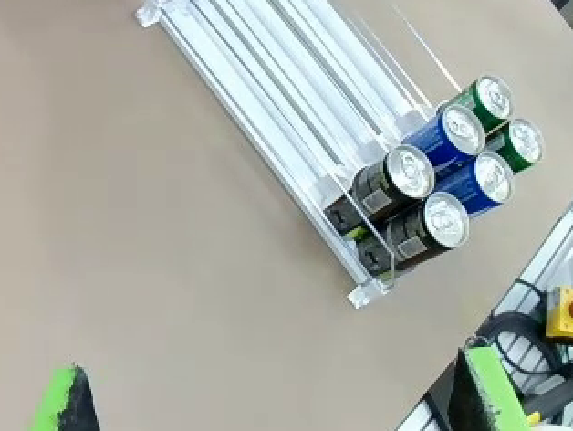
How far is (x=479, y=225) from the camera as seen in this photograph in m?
0.776

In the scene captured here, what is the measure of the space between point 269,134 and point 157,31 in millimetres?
157

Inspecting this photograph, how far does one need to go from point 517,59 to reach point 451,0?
134 millimetres

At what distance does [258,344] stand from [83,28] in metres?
0.353

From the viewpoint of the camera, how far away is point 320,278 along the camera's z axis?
2.137 ft

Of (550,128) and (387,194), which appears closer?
(387,194)

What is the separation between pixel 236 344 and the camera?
588 mm

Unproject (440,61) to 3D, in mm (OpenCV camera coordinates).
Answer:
(207, -202, 848)

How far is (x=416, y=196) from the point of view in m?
0.573

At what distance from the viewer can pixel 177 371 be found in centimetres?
55.5

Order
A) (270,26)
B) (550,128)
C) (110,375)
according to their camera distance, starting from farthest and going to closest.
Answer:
1. (550,128)
2. (270,26)
3. (110,375)

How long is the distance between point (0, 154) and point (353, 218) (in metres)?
0.336

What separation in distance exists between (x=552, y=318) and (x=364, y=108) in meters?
0.464

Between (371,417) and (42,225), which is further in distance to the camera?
(371,417)

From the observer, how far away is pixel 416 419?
0.821 meters

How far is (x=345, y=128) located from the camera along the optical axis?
720mm

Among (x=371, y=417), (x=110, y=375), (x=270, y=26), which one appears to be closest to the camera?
(x=110, y=375)

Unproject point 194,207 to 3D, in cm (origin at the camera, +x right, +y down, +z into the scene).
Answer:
(-8.5, -0.7, 61.1)

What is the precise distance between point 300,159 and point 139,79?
0.596 feet

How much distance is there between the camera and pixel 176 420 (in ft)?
1.772

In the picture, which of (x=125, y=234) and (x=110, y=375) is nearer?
(x=110, y=375)

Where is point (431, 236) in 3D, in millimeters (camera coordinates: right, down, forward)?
(128, 19, 572)

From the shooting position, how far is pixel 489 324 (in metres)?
0.922
